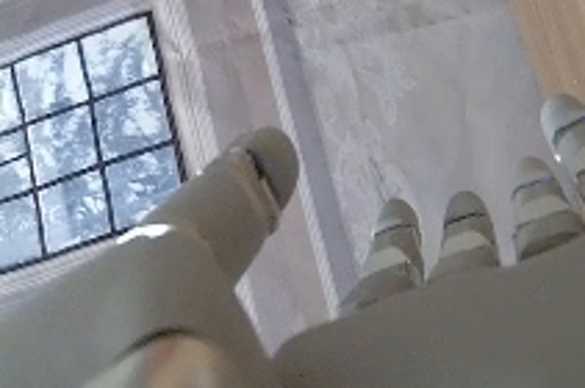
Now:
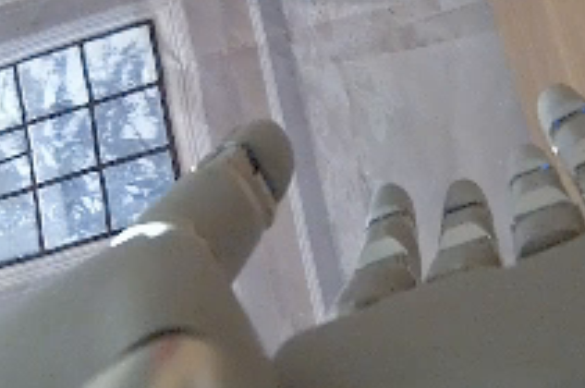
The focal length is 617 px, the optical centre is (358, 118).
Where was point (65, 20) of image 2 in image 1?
[61, 16]
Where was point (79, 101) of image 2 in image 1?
[78, 98]
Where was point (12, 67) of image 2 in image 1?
[9, 67]
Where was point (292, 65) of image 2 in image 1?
[296, 49]
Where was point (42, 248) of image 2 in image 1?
[44, 252]
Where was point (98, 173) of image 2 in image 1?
[99, 171]
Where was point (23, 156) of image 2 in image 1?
[22, 158]
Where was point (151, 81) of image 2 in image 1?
[151, 75]
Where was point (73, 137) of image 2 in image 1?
[73, 136]
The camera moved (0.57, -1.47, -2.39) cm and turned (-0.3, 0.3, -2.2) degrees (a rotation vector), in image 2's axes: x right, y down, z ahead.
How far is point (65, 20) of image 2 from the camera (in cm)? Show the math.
In image 1: (61, 16)
Lens distortion: small, but non-square pixels can throw off triangulation
Depth by eye: about 56.7 cm
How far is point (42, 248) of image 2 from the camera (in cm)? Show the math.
In image 1: (44, 252)
Lens distortion: small, but non-square pixels can throw off triangulation
Depth by eye: about 53.8 cm
